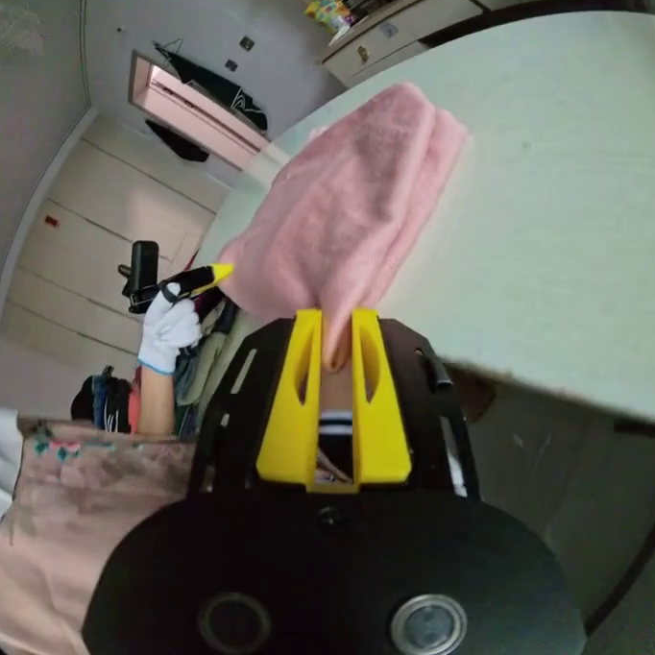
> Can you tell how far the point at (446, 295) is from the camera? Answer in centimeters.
15.6 centimeters
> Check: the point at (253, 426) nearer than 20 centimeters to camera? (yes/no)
yes
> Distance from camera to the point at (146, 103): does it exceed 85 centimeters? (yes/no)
yes
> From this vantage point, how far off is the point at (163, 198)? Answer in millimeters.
2894 millimeters
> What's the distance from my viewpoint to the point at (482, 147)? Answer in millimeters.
164 millimeters
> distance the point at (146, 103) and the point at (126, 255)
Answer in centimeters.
184.5 centimeters
